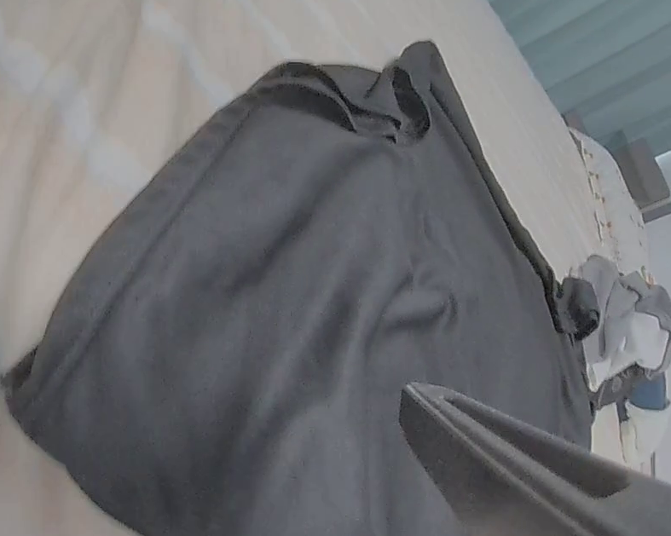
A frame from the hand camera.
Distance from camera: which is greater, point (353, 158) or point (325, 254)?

Point (353, 158)

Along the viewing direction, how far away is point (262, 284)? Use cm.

17.7 cm

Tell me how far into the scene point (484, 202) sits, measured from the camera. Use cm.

42.1 cm

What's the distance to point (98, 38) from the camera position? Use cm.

14.2 cm

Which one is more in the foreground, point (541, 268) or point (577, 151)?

Point (541, 268)

